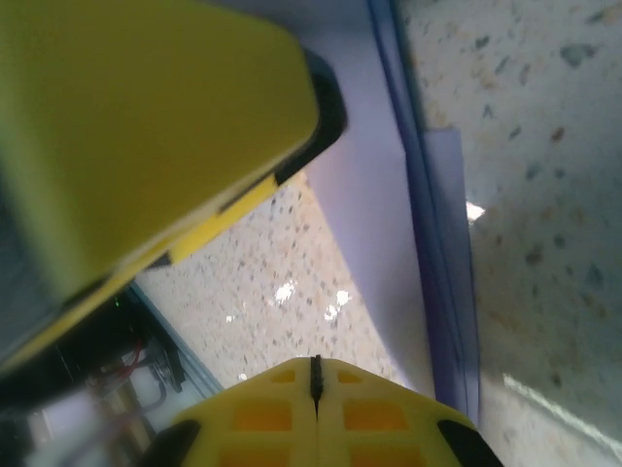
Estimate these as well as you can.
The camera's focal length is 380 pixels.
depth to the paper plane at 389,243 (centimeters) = 9.9
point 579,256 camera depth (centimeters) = 6.5
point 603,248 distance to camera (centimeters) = 6.2
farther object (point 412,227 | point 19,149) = point 412,227
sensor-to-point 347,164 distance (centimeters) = 9.9
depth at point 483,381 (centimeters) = 9.2
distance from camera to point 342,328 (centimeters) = 13.0
